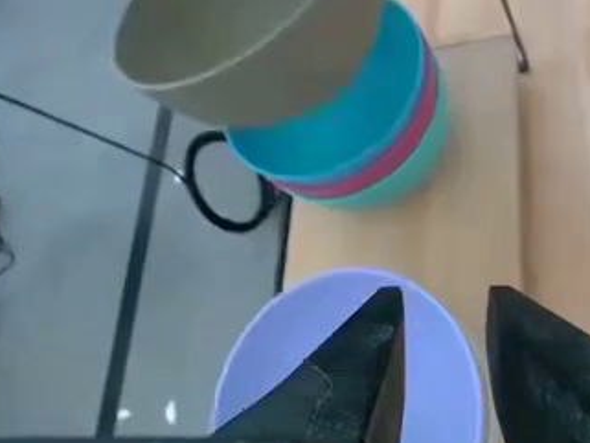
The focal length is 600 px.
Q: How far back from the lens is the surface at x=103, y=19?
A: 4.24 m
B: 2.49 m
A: B
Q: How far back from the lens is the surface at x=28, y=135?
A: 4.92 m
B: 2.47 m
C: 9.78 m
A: B
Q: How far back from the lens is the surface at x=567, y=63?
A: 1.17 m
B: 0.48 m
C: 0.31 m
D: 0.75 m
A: B
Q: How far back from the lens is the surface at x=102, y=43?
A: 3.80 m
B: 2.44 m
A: B
